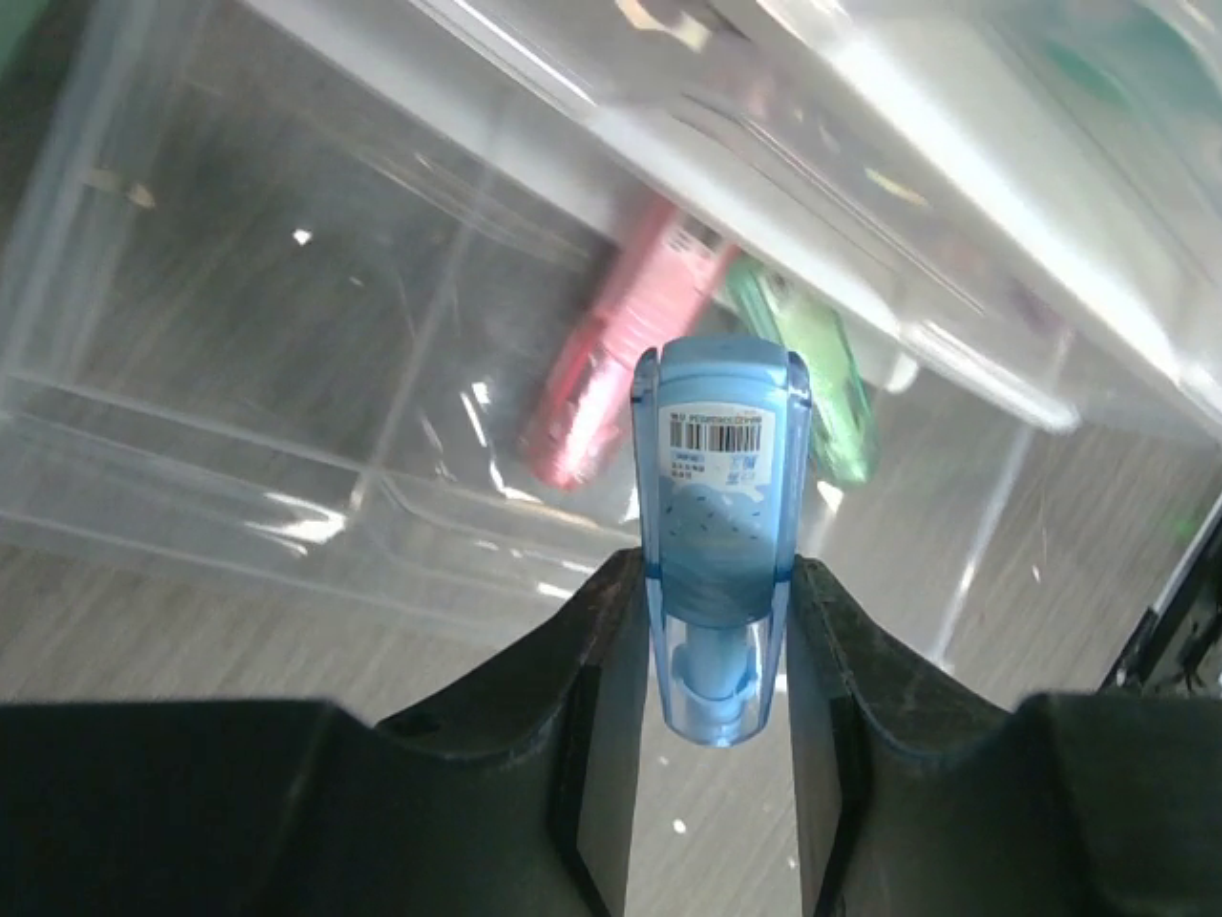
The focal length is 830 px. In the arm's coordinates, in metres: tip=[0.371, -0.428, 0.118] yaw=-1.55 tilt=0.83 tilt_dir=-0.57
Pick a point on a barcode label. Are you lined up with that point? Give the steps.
Barcode label: pixel (716, 442)
Where the gripper would land if lowered straight down: (707, 562)
Gap right in the picture ≈ -0.008 m
Gap up in the picture ≈ 0.025 m
Picture right, in the arm's axes = (cos(yaw), sin(yaw)) = (cos(-1.55), sin(-1.55)) = (0.021, -1.000)
Picture up, in the arm's axes = (-sin(yaw), cos(yaw)) = (1.000, 0.021)
Move = gap right × picture right + gap up × picture up = -0.008 × (0.021, -1.000) + 0.025 × (1.000, 0.021) = (0.025, 0.009) m
Target = tip + move = (0.371, -0.428) + (0.025, 0.009) = (0.396, -0.419) m
Length of the move = √(0.025² + 0.009²) = 0.027 m
Lined up (within 0.02 m)? 0.027 ≥ 0.02, so no
